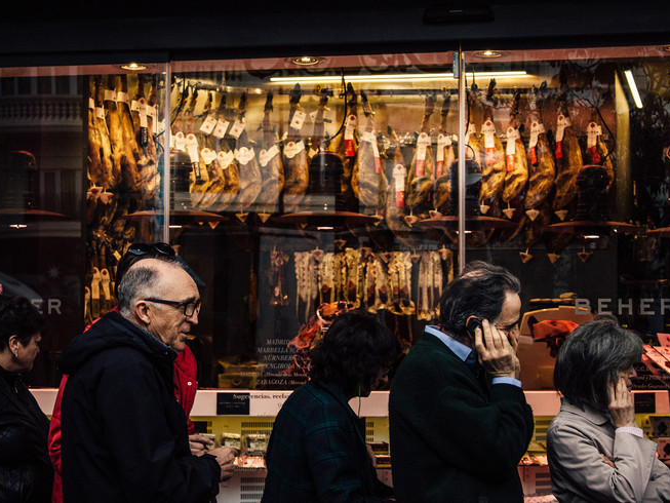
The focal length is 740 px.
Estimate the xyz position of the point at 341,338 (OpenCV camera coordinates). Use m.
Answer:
(0.02, 0.34, 2.92)

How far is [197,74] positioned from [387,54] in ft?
5.82

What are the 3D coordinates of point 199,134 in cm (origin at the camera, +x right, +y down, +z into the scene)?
(-113, -97, 622)

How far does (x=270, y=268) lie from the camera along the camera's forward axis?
6227mm

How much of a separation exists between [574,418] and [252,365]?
336cm

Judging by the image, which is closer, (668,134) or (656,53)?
(656,53)

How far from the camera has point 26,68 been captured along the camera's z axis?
5.13m

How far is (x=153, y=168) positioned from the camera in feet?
17.3

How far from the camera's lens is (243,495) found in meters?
5.06

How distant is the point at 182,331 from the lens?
2.68 m

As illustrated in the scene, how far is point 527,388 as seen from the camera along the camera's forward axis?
5259 millimetres

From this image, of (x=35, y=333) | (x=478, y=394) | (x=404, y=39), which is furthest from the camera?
(x=404, y=39)

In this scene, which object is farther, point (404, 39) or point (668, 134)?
point (668, 134)

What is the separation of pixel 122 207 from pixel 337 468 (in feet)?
11.8

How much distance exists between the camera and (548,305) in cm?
572

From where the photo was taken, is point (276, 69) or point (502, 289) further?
point (276, 69)

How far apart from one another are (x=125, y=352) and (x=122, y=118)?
3.69 m

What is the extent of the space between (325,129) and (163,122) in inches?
61.6

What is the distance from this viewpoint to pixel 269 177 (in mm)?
6200

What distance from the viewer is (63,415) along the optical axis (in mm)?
2513

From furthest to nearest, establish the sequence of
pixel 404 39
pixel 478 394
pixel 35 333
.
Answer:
pixel 404 39, pixel 35 333, pixel 478 394

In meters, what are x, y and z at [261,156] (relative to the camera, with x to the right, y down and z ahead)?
(-0.62, -0.80, 6.25)

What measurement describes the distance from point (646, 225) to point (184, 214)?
371 centimetres
